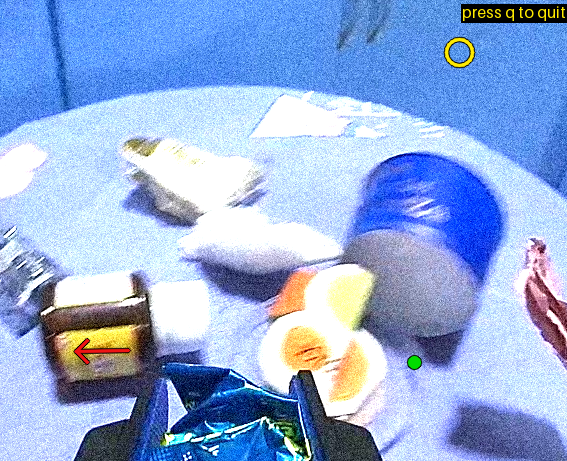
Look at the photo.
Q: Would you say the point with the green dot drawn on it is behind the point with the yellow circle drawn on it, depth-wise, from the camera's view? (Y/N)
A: N
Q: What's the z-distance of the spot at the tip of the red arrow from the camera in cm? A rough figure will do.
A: 17
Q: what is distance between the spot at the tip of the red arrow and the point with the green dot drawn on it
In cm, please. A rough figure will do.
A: 16
